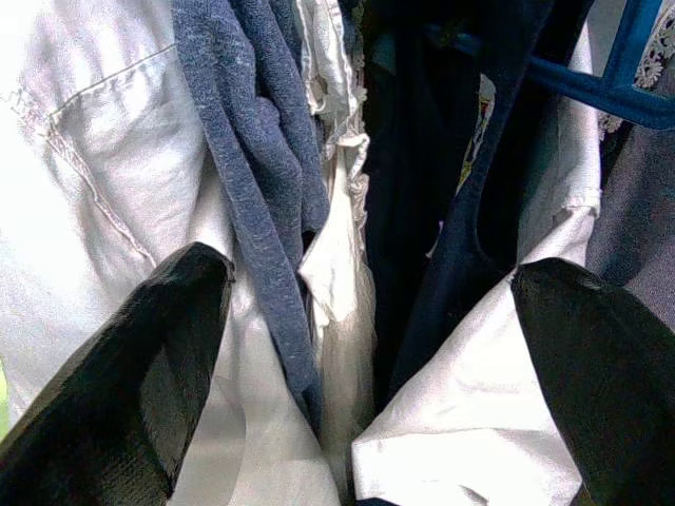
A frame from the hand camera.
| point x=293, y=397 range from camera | 310mm |
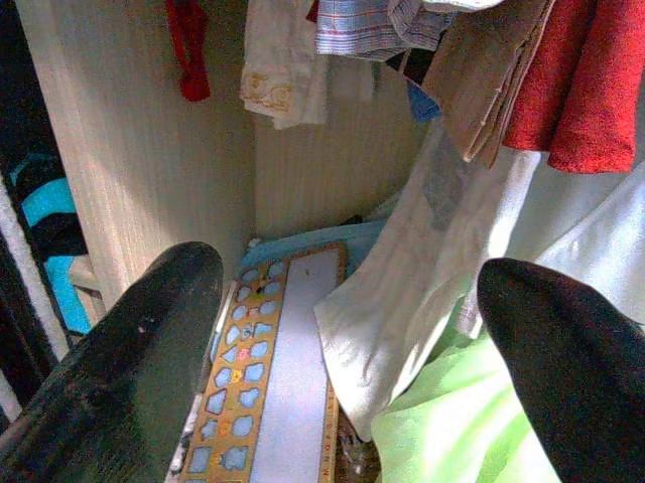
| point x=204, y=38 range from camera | 450mm |
